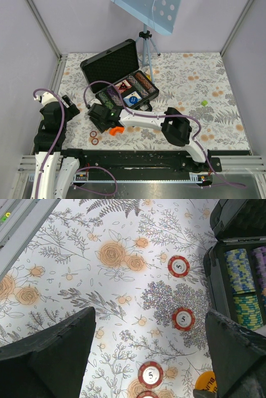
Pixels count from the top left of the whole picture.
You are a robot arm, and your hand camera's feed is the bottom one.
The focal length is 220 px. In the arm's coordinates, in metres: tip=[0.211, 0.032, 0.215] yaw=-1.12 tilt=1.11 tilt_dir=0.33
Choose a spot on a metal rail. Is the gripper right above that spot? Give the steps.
Metal rail: pixel (10, 235)
Where the gripper would land: (118, 324)
Gap right in the picture ≈ -0.179 m
Gap up in the picture ≈ 0.141 m
Picture right, in the arm's axes = (cos(yaw), sin(yaw)) = (cos(-1.12), sin(-1.12)) = (0.436, -0.900)
Picture up, in the arm's axes = (-sin(yaw), cos(yaw)) = (0.900, 0.436)
Move = gap right * picture right + gap up * picture up = -0.179 * (0.436, -0.900) + 0.141 * (0.900, 0.436) = (0.049, 0.223) m
Target = tip + move = (0.211, 0.032) + (0.049, 0.223) = (0.260, 0.255) m
Distance to move = sqrt(0.049^2 + 0.223^2) = 0.228 m
Lined up (within 0.02 m)? 0.228 >= 0.02, so no
